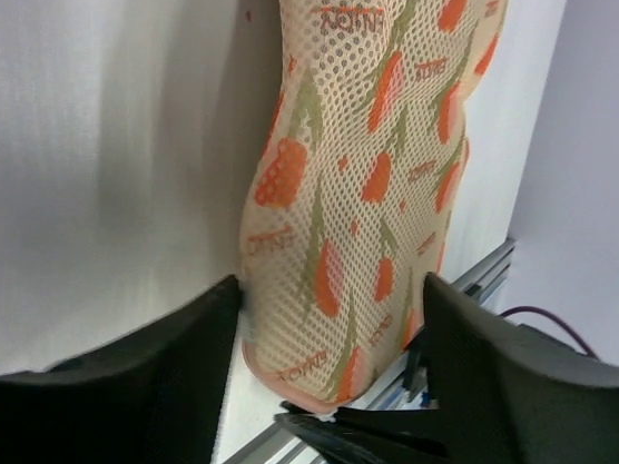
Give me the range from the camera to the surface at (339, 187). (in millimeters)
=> 149 millimeters
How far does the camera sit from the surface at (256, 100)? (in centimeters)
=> 16.9 centimeters
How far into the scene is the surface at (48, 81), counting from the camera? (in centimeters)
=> 11.2 centimeters
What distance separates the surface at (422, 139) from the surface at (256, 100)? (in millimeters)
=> 71 millimeters
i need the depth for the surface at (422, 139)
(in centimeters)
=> 18.4 centimeters
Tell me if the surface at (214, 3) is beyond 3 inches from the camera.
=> yes
